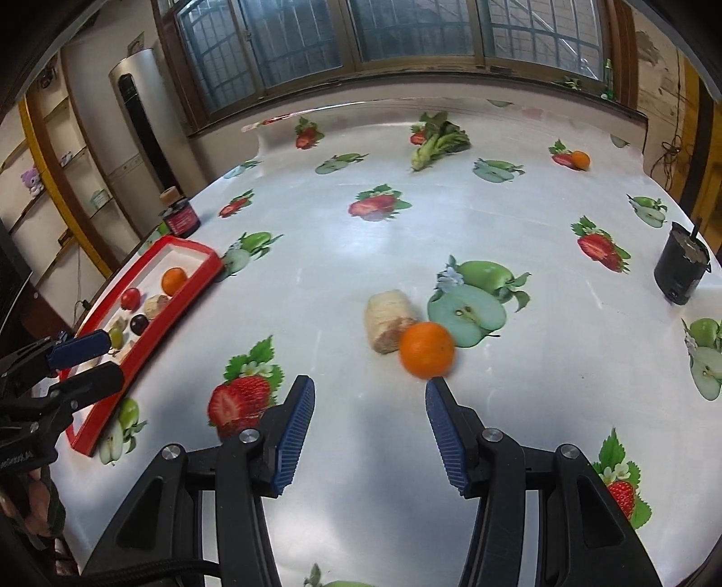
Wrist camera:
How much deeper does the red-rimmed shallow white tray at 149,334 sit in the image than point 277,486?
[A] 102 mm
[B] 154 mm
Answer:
B
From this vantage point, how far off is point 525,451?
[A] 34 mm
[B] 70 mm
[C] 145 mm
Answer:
B
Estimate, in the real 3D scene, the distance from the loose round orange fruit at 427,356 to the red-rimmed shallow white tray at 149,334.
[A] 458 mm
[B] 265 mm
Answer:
B
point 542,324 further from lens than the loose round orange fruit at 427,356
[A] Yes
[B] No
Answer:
A
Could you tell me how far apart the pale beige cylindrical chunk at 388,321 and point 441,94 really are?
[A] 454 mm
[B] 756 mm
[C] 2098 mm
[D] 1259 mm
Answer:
D
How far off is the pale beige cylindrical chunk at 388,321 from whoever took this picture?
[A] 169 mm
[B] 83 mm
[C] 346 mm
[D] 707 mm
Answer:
A
